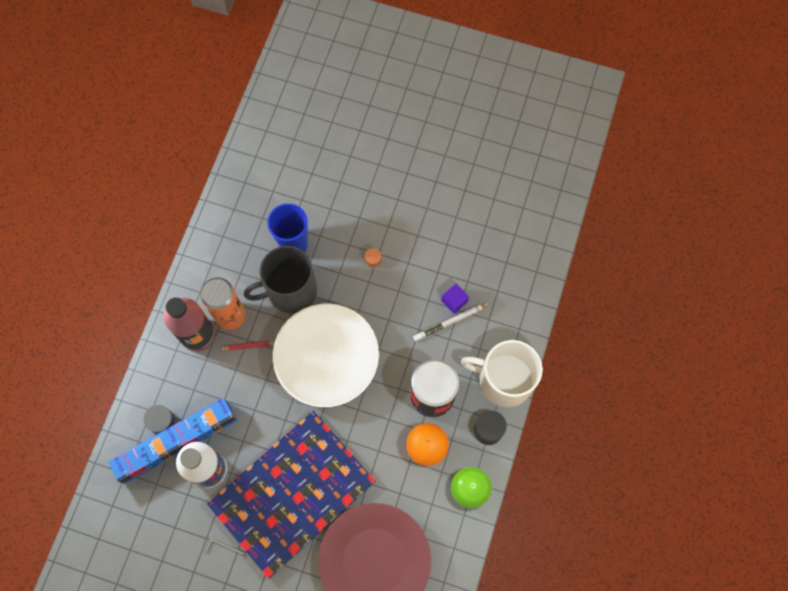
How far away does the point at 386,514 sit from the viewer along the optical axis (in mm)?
1460

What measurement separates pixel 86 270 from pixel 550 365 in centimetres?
114.7

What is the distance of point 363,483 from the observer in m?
1.476

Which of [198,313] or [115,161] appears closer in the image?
[198,313]

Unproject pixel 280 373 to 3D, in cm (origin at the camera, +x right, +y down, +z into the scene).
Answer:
(-18.8, 12.9, 151.3)

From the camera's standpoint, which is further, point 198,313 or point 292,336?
point 292,336

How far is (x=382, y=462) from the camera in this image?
4.918ft

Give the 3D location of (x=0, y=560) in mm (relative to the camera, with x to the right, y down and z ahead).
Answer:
(-874, 590, 2036)

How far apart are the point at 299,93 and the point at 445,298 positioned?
1.602 ft

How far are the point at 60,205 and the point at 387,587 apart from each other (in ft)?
4.491

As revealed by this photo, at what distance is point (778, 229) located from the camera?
227.0 cm

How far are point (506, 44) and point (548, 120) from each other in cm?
17.5

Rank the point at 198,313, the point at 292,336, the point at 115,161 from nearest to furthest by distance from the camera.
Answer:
the point at 198,313 < the point at 292,336 < the point at 115,161

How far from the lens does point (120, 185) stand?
2.306 meters

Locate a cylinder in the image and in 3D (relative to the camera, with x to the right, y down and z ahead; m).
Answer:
[159, 419], at (-0.383, 0.202, 1.494)

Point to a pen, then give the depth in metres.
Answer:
[448, 322], 1.560 metres

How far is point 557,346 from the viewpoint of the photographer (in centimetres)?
218.1

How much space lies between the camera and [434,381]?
142.7 cm

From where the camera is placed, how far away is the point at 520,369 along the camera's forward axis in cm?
154.1
